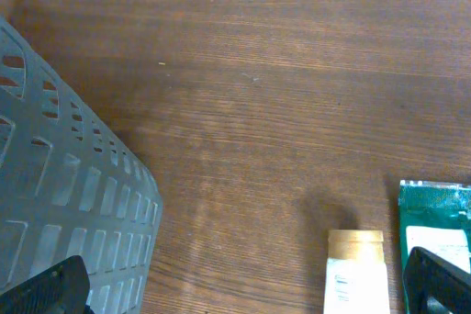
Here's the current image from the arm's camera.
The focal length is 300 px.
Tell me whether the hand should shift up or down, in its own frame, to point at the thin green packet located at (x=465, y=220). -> Down
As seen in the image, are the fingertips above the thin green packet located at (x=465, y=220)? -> No
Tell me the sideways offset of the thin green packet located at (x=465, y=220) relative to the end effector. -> Right: 0.215 meters
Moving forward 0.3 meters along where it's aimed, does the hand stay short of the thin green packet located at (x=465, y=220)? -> No
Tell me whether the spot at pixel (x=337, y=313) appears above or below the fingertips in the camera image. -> Below
